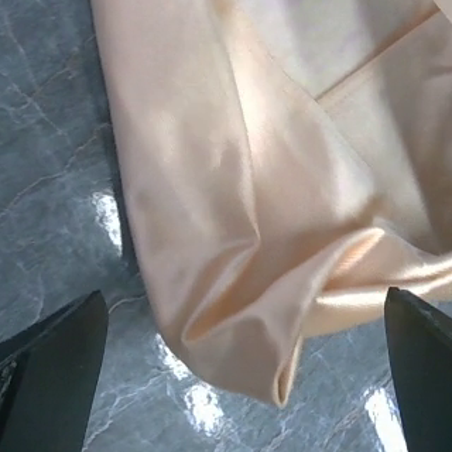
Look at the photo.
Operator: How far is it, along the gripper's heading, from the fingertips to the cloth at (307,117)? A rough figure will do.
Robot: 11 centimetres
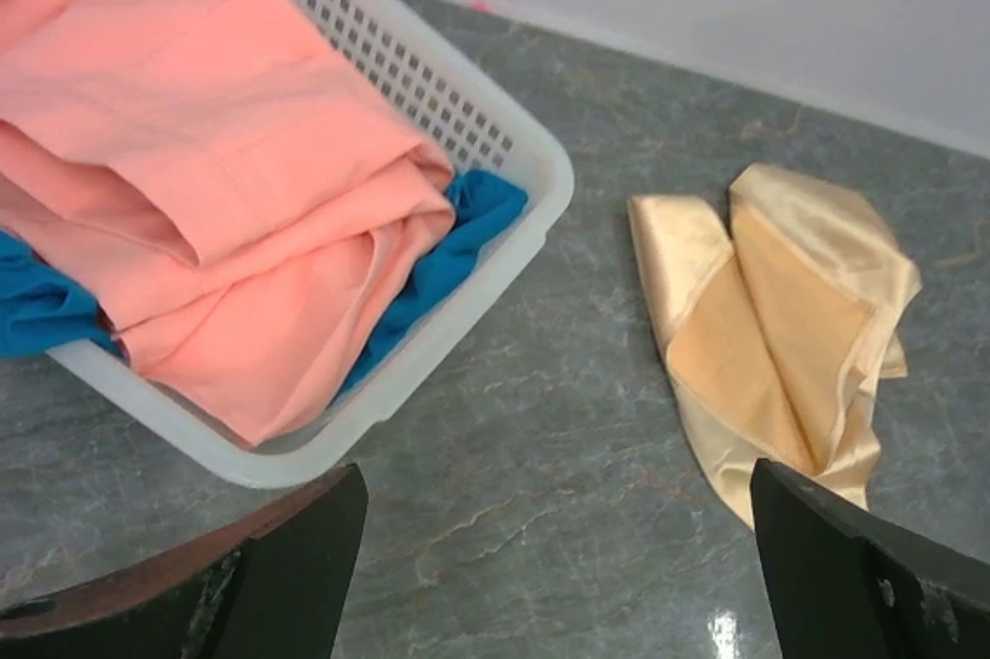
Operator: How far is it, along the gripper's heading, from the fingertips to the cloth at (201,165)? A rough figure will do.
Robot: 19 centimetres
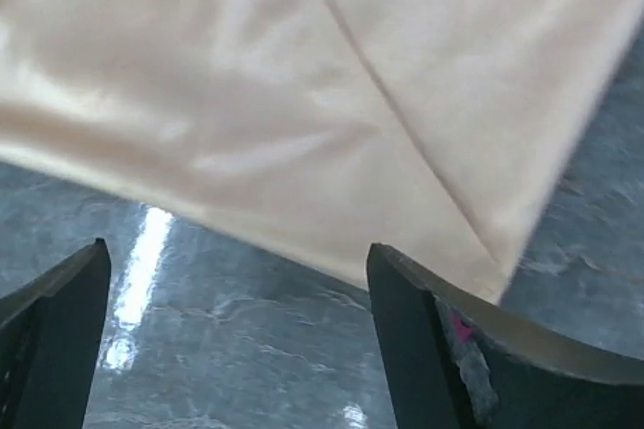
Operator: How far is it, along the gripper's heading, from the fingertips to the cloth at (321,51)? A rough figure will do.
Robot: 9 centimetres
